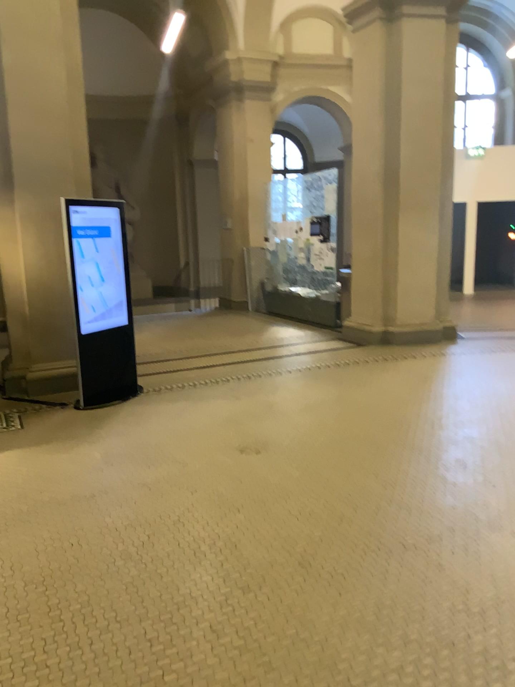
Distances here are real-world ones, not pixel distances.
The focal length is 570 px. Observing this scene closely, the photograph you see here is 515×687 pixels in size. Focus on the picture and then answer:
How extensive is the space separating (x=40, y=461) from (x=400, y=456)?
7.93 feet

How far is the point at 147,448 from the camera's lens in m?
4.04

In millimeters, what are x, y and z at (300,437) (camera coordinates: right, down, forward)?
(323, 743, 4156)

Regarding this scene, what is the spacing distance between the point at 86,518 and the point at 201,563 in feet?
2.63

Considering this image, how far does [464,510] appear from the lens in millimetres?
3047

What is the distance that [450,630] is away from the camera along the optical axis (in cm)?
213

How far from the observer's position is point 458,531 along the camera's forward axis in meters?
2.83

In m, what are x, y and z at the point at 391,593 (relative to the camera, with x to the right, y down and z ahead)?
(0.56, 1.07, 2.36)

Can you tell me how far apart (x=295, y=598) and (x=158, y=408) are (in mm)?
2843

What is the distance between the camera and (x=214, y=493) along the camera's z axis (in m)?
3.30

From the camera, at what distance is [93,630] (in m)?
2.18

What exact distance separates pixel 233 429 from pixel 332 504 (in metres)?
1.40

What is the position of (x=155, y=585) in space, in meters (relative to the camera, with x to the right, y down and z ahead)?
(-0.44, 1.08, 2.46)

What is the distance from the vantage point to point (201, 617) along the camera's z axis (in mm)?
2248

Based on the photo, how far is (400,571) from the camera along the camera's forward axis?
2.50 meters

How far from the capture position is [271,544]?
108 inches
